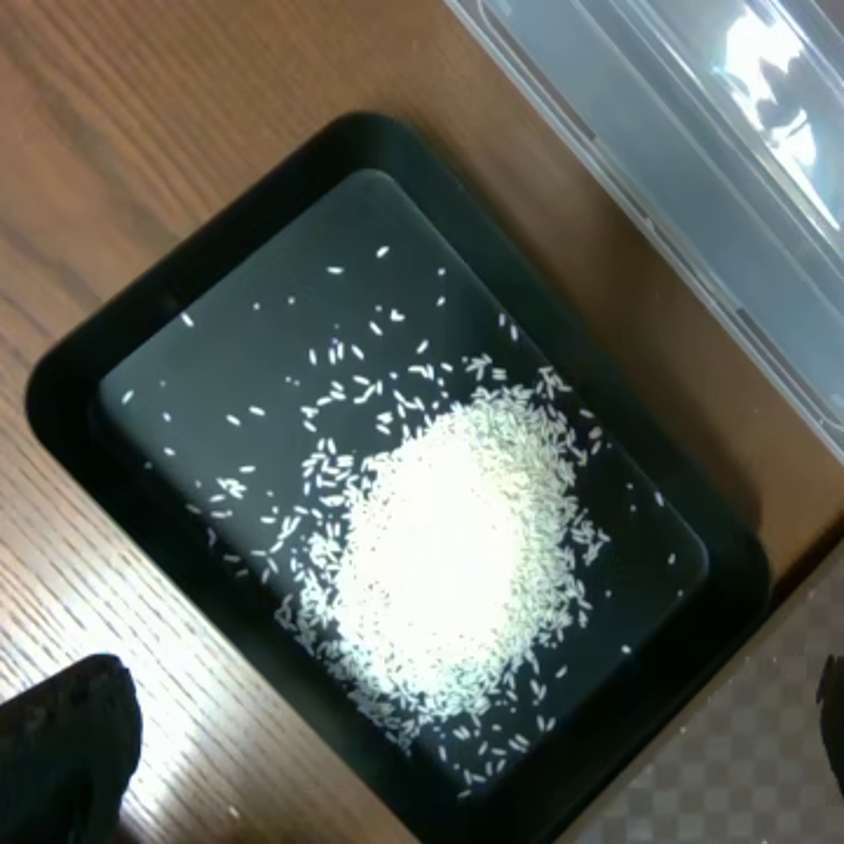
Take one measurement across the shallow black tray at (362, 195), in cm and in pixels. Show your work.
Real span ≈ 29.1 cm
Edge pixels: (186, 243), (652, 734)
Apparent span = sqrt((652 - 186)^2 + (734 - 243)^2) = 677 px
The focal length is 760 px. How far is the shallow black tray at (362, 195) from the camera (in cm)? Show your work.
Distance from the camera = focal length * real span / apparent span = 760 * 29.1 / 677 = 32.7 cm
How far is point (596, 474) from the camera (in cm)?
35.2
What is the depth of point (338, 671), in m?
0.33
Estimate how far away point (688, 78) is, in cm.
25.6
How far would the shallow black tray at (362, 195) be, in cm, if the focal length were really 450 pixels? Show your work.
Distance from the camera = focal length * real span / apparent span = 450 * 29.1 / 677 = 19.3 cm
